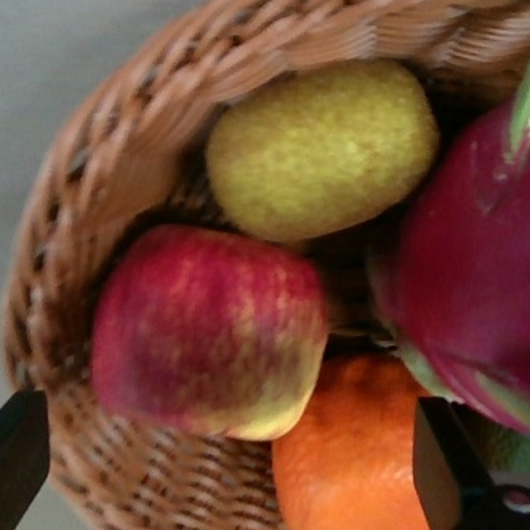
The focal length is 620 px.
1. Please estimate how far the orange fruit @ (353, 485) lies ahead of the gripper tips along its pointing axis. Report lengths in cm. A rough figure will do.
About 3 cm along the axis.
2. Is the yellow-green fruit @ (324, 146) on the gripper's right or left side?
Pretty sure it's right.
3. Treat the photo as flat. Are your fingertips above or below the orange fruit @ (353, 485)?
In the photo, the fingertips are above the orange fruit @ (353, 485).
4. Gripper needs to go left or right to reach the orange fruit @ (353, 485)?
Right, no doubt.
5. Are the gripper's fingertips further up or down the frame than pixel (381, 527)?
In the frame, the gripper's fingertips appear further up.
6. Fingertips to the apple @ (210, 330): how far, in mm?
I estimate 27 mm.
